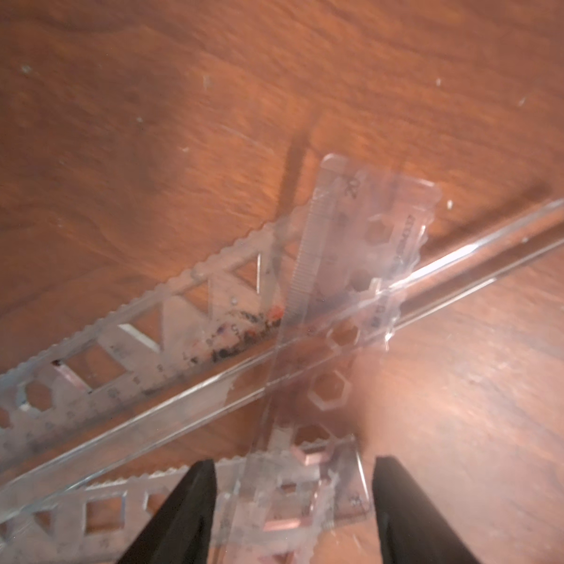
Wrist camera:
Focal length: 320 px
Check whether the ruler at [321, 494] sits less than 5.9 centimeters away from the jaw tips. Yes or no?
yes
